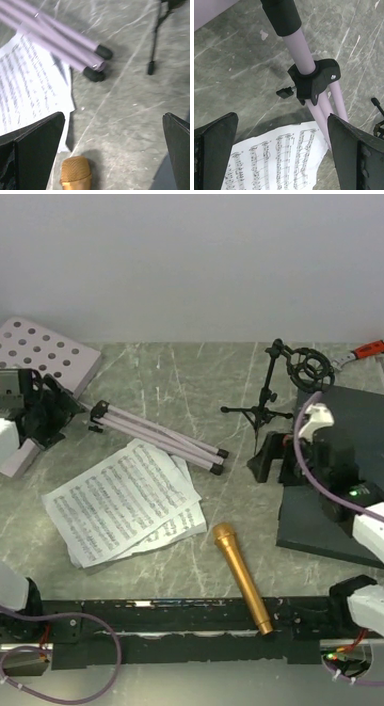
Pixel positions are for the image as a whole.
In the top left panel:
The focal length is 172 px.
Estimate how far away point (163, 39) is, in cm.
27.0
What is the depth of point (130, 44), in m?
0.29
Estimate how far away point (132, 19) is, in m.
0.29
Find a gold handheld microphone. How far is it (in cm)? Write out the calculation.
Location: (74, 174)
Edge pixels: (61, 172), (91, 172)
Size in pixels = 91 - 61 = 30 px
Real size: about 4.6 cm
Distance from the camera = focal length * real size / size in pixels = 172 * 4.6 / 30 = 26.4 cm
